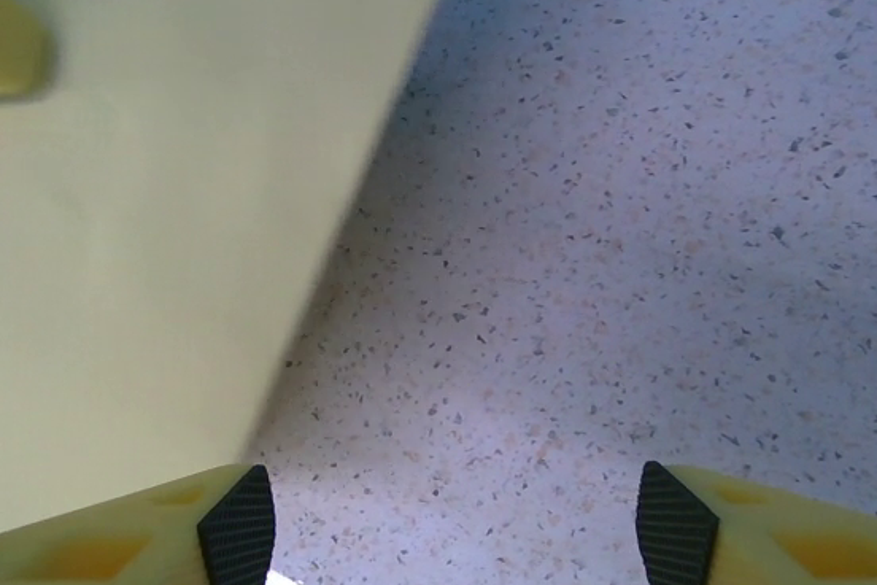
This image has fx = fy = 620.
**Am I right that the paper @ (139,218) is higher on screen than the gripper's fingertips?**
Yes.

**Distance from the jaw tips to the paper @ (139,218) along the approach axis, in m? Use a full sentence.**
The along-axis distance from the fingertips to the paper @ (139,218) works out to 0.064 m.

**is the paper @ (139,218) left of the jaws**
Yes

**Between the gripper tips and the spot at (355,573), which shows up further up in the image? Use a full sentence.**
In the image, the gripper tips appear further up.

